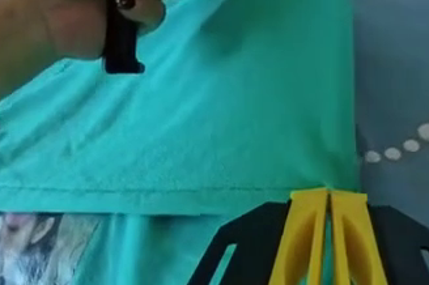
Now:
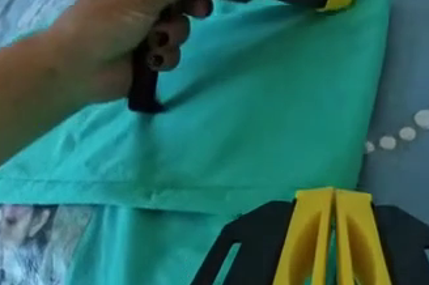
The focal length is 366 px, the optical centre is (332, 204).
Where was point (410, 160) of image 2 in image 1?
[413, 170]
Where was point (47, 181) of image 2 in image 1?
[44, 188]
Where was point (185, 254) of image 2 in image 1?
[190, 259]
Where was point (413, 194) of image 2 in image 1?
[419, 201]
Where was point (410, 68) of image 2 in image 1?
[411, 85]
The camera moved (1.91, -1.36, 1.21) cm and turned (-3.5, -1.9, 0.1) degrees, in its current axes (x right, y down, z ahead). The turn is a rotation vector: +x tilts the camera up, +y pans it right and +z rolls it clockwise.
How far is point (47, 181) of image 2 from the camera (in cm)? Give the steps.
Same point in image 1: (44, 188)
Lens distortion: too large to triangulate
Depth ≈ 39.3 cm
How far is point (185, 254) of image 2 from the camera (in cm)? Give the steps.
Same point in image 1: (190, 259)
Lens distortion: too large to triangulate
Depth ≈ 31.4 cm
